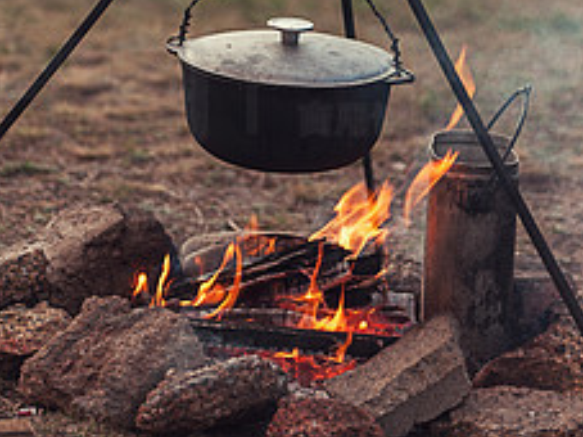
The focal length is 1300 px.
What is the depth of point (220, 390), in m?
3.289
